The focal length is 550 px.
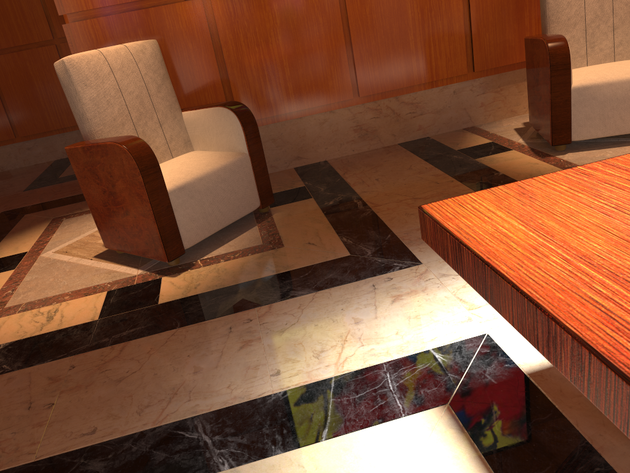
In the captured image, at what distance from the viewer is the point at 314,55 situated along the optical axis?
3.38 m

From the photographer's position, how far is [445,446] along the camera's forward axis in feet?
4.13

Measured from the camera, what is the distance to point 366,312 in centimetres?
184

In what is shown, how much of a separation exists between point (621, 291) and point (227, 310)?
1.47 meters

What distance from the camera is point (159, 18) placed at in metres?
3.14

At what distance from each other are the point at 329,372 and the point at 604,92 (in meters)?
2.20

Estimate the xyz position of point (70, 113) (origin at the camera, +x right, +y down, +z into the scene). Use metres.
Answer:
(-2.35, -0.97, 5.25)

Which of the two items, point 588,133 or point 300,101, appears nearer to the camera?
point 588,133

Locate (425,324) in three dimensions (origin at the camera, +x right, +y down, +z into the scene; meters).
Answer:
(0.35, 0.35, 1.72)

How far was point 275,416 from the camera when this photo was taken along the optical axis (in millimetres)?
1455

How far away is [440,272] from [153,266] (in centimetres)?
131

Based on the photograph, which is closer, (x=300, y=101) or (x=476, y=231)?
(x=476, y=231)

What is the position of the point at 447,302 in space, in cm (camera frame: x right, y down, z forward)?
(44, 29, 181)

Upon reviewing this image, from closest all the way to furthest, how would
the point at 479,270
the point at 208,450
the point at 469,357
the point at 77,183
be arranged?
the point at 479,270 → the point at 208,450 → the point at 469,357 → the point at 77,183

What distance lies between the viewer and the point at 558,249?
3.05 feet

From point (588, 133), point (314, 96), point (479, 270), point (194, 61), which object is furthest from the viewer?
point (314, 96)

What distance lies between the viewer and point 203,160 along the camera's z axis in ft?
8.69

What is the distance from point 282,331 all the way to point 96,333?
2.44ft

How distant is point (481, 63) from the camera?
3.61 meters

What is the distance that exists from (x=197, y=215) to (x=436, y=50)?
198cm

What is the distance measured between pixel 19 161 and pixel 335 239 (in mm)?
4211

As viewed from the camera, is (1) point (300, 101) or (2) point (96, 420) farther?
(1) point (300, 101)

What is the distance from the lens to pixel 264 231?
8.80 ft
